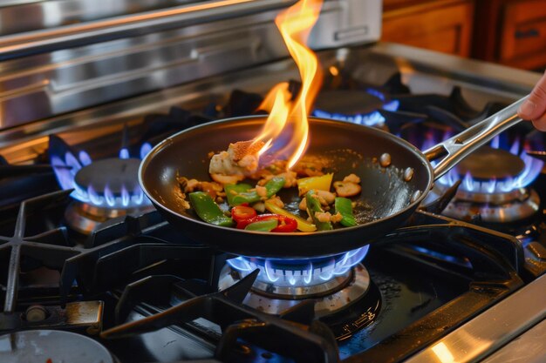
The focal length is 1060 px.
(1) length the cooked vegetable located at 278,223 please
A. 0.008 m B. 0.055 m C. 0.015 m D. 0.029 m
Solution: B.
(2) please estimate depth for the chicken piece located at 237,159
A. 0.195 m B. 1.064 m C. 0.604 m D. 0.343 m
Solution: B.
(3) From this vantage point, how far off is the cooked vegetable located at 278,223?
A. 0.982 m B. 0.666 m
Solution: A.
